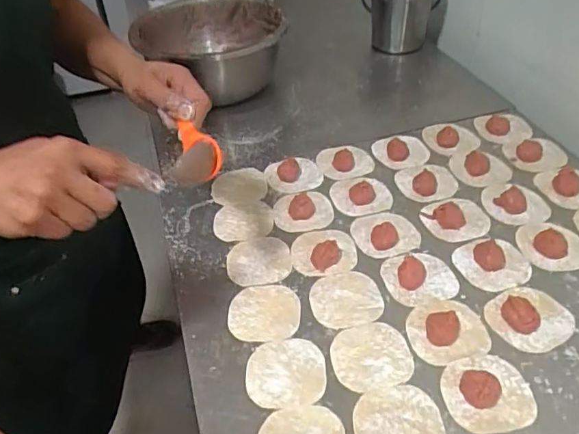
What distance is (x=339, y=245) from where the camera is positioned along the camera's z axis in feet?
2.171

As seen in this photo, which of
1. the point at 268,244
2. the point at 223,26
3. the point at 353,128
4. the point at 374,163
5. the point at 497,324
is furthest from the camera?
the point at 223,26

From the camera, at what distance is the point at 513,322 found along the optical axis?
56.4 cm

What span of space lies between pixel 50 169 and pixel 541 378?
48.9 centimetres

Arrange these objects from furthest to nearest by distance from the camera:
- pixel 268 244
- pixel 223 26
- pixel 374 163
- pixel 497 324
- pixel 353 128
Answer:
pixel 223 26
pixel 353 128
pixel 374 163
pixel 268 244
pixel 497 324

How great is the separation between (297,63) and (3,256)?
756mm

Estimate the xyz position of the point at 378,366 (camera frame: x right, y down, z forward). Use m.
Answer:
(0.091, 0.154, 0.542)

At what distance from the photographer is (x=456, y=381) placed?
528mm

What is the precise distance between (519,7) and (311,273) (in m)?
0.749

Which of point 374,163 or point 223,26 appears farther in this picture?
point 223,26

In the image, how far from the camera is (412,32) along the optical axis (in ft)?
3.310

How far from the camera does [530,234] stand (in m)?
0.666

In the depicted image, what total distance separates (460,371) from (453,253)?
166 mm

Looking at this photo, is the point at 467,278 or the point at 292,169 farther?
the point at 292,169

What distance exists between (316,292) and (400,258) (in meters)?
0.115

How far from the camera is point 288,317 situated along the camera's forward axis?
23.28 inches

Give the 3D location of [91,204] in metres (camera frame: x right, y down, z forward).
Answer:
(-0.154, -0.010, 0.393)

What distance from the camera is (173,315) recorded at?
1584mm

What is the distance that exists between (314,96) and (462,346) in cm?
58.3

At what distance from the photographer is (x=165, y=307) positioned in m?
1.618

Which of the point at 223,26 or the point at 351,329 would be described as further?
the point at 223,26

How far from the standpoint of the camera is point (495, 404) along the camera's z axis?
1.650 ft

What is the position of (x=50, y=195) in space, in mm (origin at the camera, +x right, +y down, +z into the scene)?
(-177, -16, 371)
